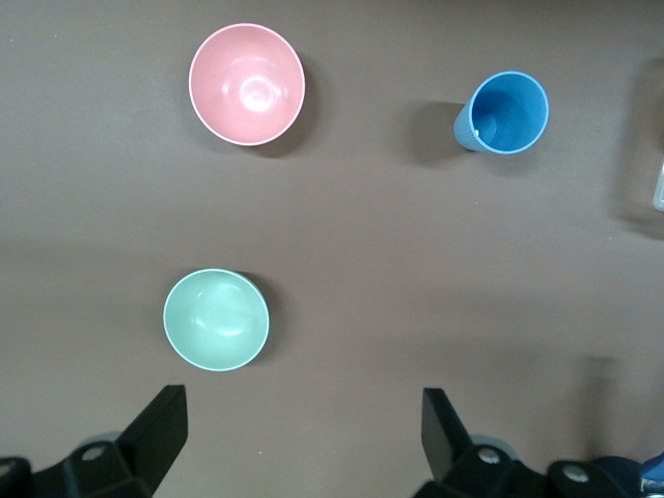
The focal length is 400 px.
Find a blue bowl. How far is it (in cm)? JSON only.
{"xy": [215, 310], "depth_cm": 55.3}
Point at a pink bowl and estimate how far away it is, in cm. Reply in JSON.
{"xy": [245, 73], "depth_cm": 49.7}
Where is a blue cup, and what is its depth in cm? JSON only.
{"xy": [503, 118], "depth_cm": 49.1}
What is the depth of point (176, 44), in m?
0.507
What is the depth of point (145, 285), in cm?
55.7
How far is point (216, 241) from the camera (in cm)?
54.6
